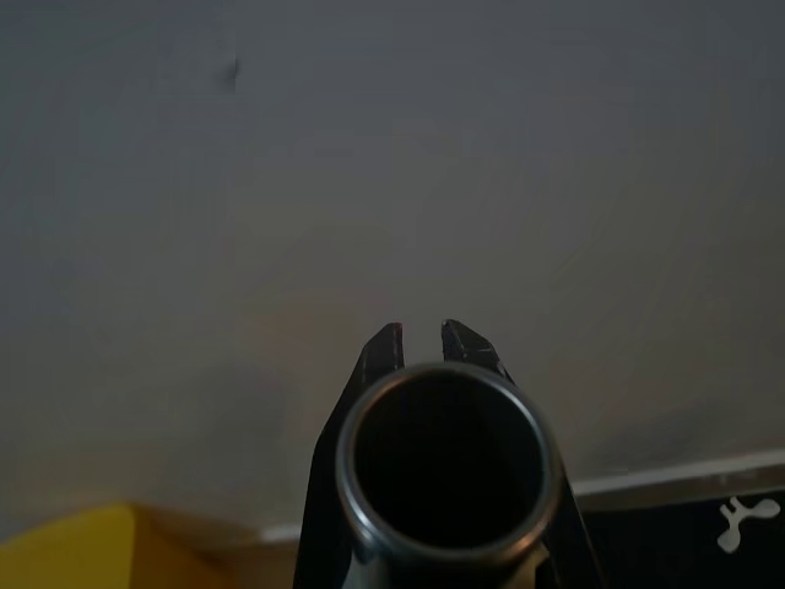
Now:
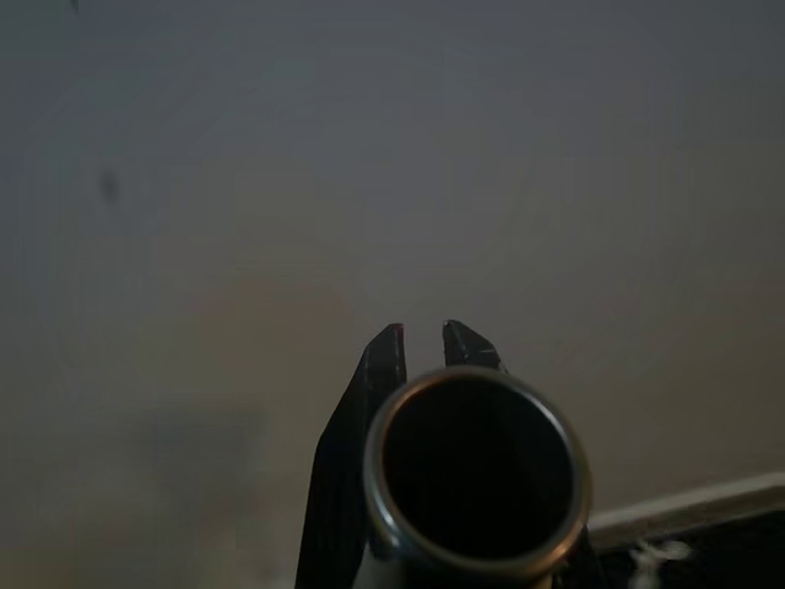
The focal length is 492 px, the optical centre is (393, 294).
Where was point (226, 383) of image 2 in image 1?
[315, 227]
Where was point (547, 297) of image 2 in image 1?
[662, 148]
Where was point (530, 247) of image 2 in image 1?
[653, 80]
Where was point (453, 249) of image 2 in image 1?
[570, 76]
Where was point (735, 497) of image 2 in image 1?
out of view
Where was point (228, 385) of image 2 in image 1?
[317, 230]
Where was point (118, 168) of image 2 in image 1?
out of view
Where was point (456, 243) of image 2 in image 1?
[575, 68]
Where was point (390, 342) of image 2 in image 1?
on the gripper
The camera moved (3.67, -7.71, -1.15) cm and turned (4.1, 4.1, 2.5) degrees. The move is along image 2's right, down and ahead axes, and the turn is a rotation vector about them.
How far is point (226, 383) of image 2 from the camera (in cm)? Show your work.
Match in image 1: (315, 227)
Lens distortion: small
With the camera's turn undone = (315, 227) rotated by (-4.1, -4.1, -2.5) degrees = (277, 266)
Shift in y = 266 - 383 = -117 px
Pixels from centre = 266 - 294 = -28 px
Depth = (focal length × move down - pixels from centre × move ahead) / shift = (492 × (-7.71) - (-28) × (-1.15)) / (-117) = (-3793.32 - 32.2) / (-117) = -3825.52 / (-117) = 32.7 cm
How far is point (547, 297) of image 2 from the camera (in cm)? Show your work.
Match in image 1: (662, 148)
Lens distortion: small
With the camera's turn undone = (662, 148) rotated by (-4.1, -4.1, -2.5) degrees = (608, 180)
Shift in y = 180 - 297 = -117 px
Pixels from centre = 180 - 294 = -114 px
Depth = (focal length × move down - pixels from centre × move ahead) / shift = (492 × (-7.71) - (-114) × (-1.15)) / (-117) = (-3793.32 - 131.1) / (-117) = -3924.42 / (-117) = 33.5 cm
